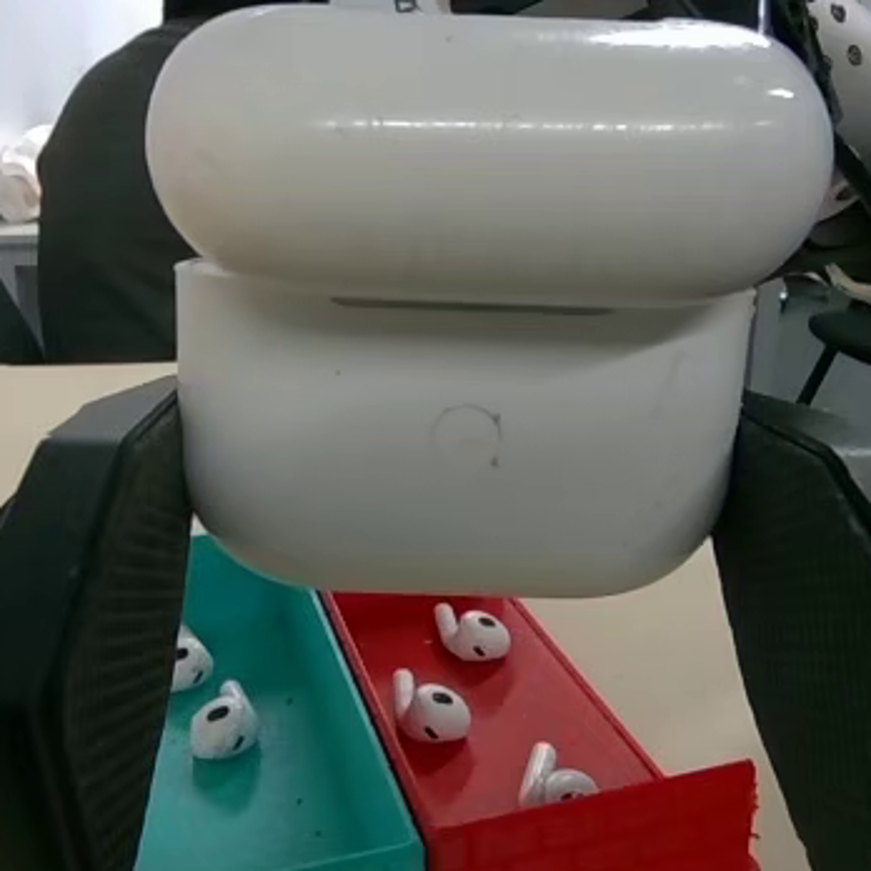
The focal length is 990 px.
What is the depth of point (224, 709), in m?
0.295
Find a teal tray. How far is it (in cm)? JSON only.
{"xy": [286, 844], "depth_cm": 25.7}
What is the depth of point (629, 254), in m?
0.076
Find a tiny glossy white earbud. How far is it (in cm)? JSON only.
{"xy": [224, 727], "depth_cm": 28.7}
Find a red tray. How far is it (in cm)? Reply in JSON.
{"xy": [646, 852], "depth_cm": 21.9}
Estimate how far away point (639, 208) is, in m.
0.075
